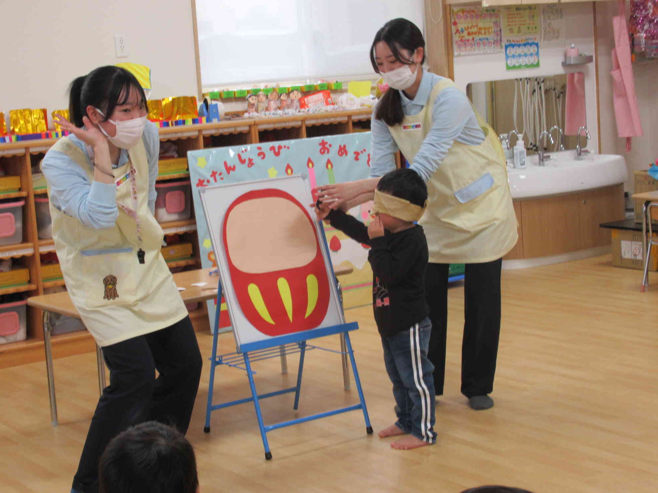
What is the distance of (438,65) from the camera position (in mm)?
6282

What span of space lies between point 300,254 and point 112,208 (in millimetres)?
996

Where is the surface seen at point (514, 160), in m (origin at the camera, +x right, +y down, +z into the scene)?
(1.40, -0.65, 6.37)

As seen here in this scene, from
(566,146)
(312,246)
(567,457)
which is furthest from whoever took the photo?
(566,146)

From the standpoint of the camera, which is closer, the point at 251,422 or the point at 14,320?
the point at 251,422

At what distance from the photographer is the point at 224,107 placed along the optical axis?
5.54 meters

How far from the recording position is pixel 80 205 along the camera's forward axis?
250 cm

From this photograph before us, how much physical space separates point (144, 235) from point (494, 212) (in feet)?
4.48

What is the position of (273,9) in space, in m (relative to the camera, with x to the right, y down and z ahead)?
(-0.37, -1.59, 5.65)

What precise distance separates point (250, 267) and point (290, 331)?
0.96 feet

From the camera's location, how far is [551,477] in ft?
8.84

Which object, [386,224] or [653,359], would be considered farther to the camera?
[653,359]

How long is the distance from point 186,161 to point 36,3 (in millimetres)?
1233

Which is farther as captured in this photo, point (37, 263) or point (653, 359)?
point (37, 263)

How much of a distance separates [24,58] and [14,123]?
1.34ft

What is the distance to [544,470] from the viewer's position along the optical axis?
108 inches

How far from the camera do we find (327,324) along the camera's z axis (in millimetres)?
3261

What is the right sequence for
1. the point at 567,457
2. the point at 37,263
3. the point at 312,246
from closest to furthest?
the point at 567,457, the point at 312,246, the point at 37,263

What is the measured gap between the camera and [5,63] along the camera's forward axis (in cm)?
477

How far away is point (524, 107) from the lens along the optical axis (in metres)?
6.67

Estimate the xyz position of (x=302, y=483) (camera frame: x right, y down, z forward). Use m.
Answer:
(-0.09, 0.79, 2.81)

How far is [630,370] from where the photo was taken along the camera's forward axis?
12.3ft

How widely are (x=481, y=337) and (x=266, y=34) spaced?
10.1ft
